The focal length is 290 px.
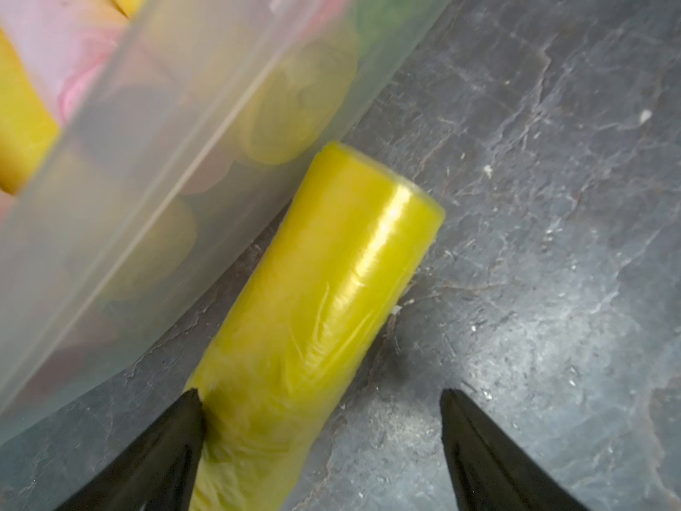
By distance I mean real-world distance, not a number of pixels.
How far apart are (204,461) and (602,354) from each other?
0.145 m

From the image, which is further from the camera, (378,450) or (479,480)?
(378,450)

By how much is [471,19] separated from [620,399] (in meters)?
0.145

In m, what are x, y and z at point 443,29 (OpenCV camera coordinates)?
(0.040, -0.084, 0.114)

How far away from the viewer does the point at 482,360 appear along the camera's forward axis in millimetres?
120

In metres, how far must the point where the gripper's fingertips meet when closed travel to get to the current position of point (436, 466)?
0.065

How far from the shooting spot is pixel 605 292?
113 mm

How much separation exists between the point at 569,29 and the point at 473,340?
0.114 m

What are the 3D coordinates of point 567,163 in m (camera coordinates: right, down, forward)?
(0.084, -0.032, 0.112)

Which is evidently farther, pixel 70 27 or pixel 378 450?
pixel 378 450

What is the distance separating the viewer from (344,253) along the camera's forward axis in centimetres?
8.1

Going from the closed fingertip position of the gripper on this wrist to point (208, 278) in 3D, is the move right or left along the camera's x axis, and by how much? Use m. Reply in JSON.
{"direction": "left", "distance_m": 0.056}

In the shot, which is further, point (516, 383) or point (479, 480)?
point (516, 383)

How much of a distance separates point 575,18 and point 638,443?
0.147 m

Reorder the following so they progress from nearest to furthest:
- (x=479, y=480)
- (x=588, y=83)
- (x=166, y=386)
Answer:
(x=479, y=480)
(x=588, y=83)
(x=166, y=386)

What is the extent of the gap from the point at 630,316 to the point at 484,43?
0.358 ft

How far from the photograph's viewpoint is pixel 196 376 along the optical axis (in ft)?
0.320

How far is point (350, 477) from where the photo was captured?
0.428 ft

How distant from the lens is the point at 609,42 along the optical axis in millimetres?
108

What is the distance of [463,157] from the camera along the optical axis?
117 mm

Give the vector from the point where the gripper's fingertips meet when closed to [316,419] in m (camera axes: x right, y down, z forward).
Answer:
(0.000, 0.001, -0.005)

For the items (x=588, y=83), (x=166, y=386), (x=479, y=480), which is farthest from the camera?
(x=166, y=386)

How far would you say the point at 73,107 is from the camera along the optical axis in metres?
0.075

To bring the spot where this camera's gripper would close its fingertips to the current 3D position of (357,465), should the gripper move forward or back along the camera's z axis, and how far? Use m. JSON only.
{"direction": "forward", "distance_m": 0.034}

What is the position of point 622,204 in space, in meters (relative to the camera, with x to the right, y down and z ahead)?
(0.101, -0.017, 0.111)

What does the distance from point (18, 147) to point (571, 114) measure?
7.69 inches

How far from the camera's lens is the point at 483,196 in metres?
0.117
